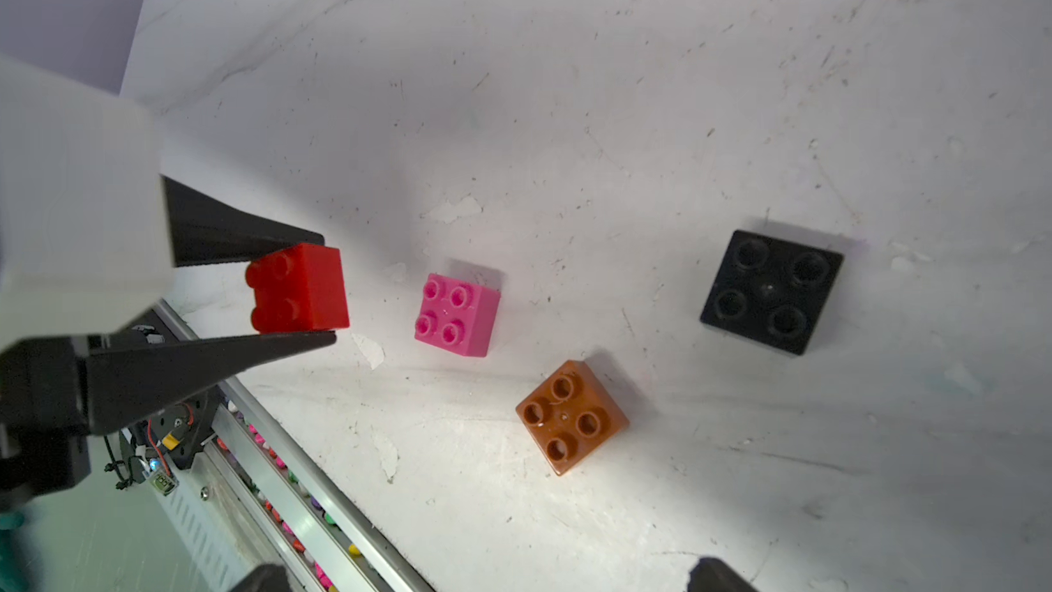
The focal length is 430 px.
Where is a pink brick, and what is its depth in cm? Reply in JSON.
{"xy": [455, 318], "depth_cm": 20.1}
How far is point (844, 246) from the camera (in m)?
0.146
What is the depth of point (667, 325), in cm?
17.3
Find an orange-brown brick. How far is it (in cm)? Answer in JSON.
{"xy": [570, 414], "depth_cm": 17.0}
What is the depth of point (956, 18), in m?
0.136
